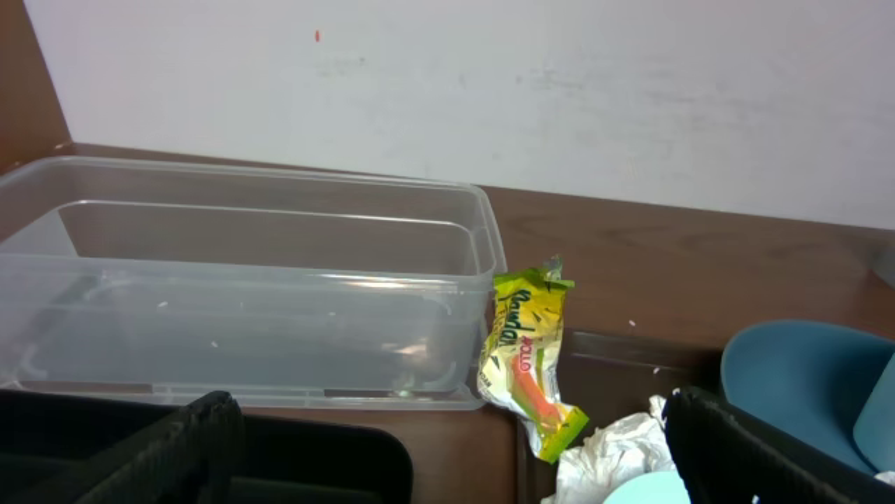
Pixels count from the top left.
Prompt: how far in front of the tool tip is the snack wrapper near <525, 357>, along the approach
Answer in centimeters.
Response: 14.1 cm

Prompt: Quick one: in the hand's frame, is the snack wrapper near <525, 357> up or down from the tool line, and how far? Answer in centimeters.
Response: Down by 9.9 cm

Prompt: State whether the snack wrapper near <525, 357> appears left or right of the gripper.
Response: Right

